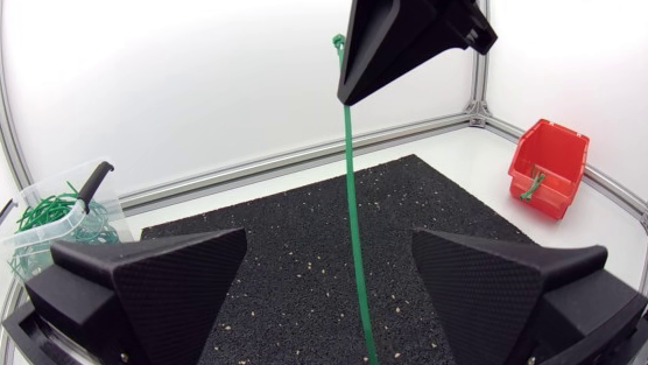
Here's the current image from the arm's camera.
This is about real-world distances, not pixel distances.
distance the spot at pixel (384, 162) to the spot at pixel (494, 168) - 273mm
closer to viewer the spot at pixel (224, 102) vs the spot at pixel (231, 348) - the spot at pixel (231, 348)
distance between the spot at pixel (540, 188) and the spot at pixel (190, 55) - 694mm
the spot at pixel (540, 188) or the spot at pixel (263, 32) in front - the spot at pixel (540, 188)
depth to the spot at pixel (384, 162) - 566mm
